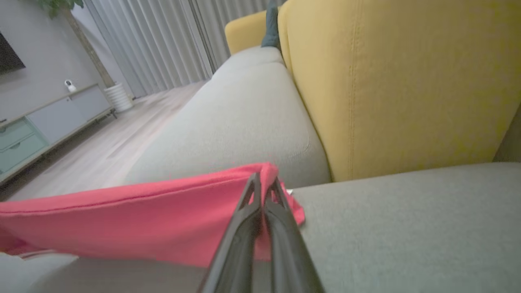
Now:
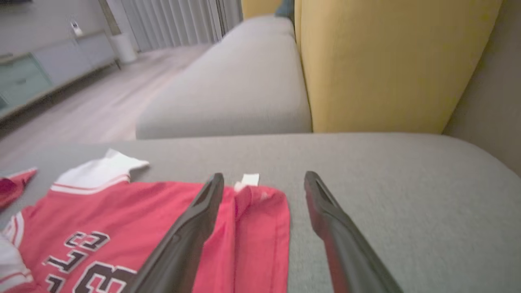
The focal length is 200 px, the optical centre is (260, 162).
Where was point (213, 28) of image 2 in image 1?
[203, 68]
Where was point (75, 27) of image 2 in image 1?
[68, 84]
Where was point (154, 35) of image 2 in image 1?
[147, 81]
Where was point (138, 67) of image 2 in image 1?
[134, 113]
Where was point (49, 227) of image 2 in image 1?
out of view
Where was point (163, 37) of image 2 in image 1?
[156, 81]
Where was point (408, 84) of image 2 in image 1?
[453, 103]
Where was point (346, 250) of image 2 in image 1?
on the gripper
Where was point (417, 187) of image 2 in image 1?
out of view
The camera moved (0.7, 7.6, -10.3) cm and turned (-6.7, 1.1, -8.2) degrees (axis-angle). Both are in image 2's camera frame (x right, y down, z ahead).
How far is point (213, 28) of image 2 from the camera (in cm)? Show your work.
Same point in image 1: (203, 68)
Lens distortion: small
Corrected for the turn = (203, 68) rotated by (6.7, -1.1, 8.2) degrees = (212, 29)
Parallax in x = 212 - 213 = -1 px, too small to triangulate
Depth by eye ≈ 325.8 cm
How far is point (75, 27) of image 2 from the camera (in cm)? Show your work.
Same point in image 1: (68, 84)
Lens distortion: too large to triangulate
Depth by eye ≈ 233.9 cm
